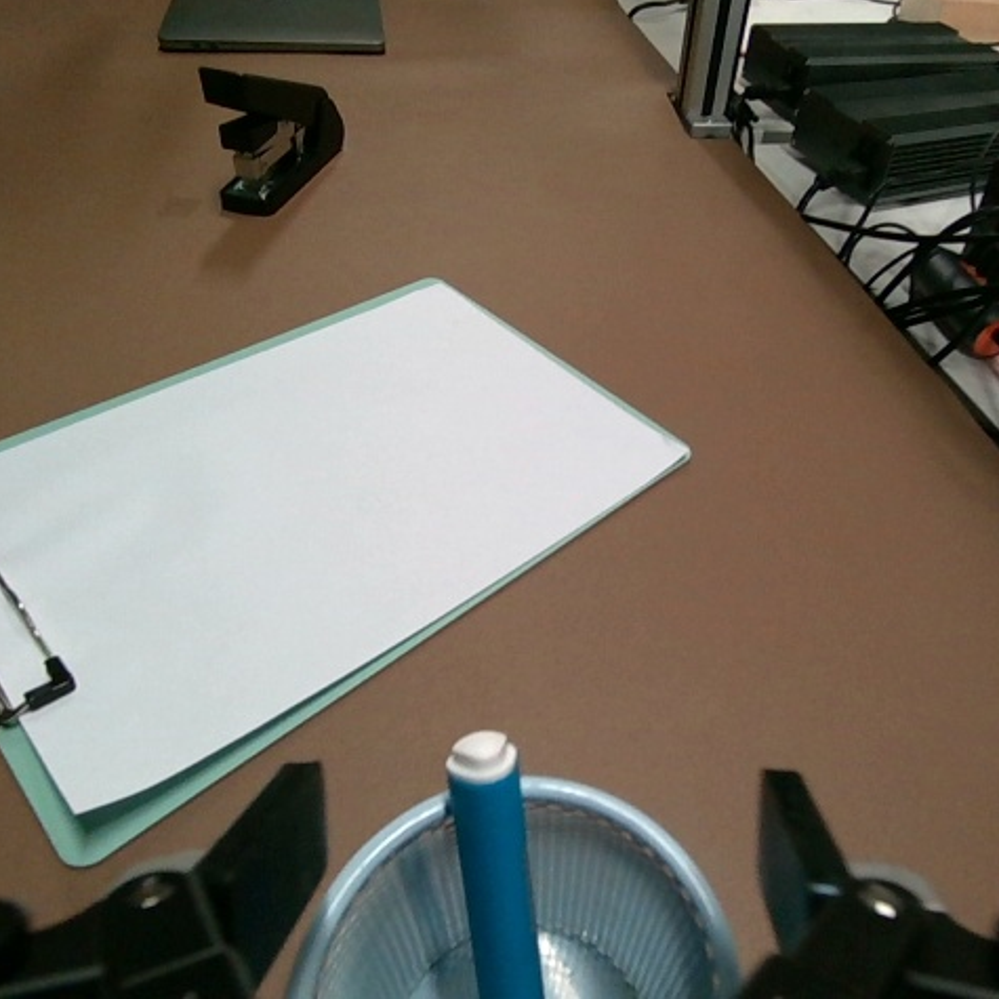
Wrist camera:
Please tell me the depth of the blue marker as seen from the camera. That's 6.6in.
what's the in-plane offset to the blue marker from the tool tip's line 0.5in to the left and 0.7in down to line up with the blue marker.
